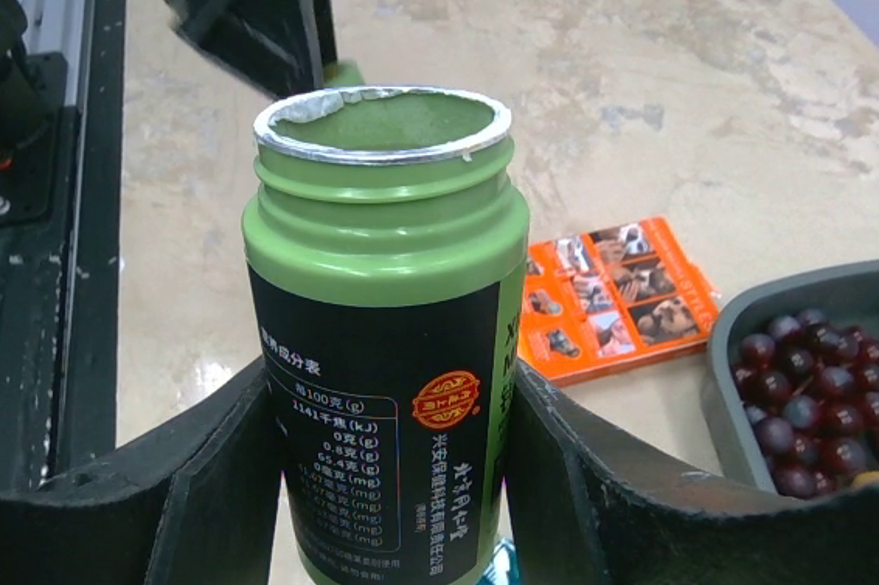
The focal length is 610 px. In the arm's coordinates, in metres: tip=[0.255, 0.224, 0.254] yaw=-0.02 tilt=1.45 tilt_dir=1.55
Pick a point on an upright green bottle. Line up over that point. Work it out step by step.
Upright green bottle: pixel (381, 286)
Where the gripper would land: (400, 550)
Offset right in the image: about -0.001 m
Offset up in the image: about -0.017 m (measured in the arm's xy plane; from this camera angle, the point appears above the landing spot)
Image right, in the arm's axes = (cos(yaw), sin(yaw)) = (cos(-0.02), sin(-0.02)) = (1.000, -0.020)
Image up, in the arm's axes = (-sin(yaw), cos(yaw)) = (0.020, 1.000)
Move = offset right * image right + offset up * image up = -0.001 * (1.000, -0.020) + (-0.017) * (0.020, 1.000) = (-0.001, -0.017) m
Goal = tip + move = (0.255, 0.224) + (-0.001, -0.017) = (0.254, 0.207) m
Distance to move = sqrt((-0.001)^2 + (-0.017)^2) = 0.017 m
Lined up already (within 0.02 m)? 0.017 < 0.02, so yes
